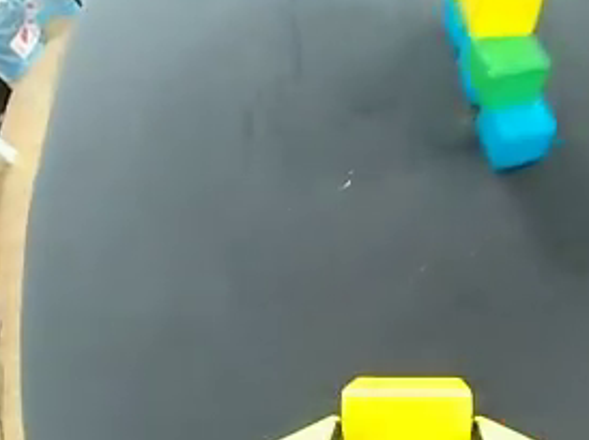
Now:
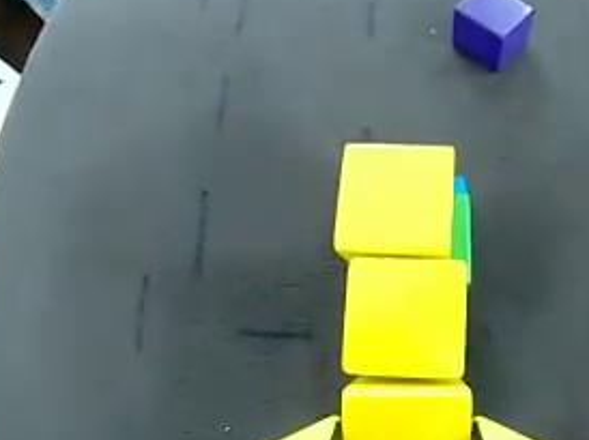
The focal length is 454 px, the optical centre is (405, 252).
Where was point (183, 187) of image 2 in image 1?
[272, 43]
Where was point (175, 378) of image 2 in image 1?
[287, 165]
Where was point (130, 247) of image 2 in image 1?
[227, 90]
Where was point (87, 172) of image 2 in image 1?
[170, 59]
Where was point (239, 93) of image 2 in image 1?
out of view
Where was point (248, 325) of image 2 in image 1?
[350, 109]
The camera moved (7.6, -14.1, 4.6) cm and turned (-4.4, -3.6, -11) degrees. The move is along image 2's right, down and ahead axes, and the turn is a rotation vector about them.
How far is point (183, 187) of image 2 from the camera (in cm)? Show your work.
Match in image 1: (272, 43)
Lens distortion: too large to triangulate
Depth by eye ≈ 22.1 cm
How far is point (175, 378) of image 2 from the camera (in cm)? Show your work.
Match in image 1: (287, 165)
Lens distortion: too large to triangulate
Depth by eye ≈ 19.9 cm
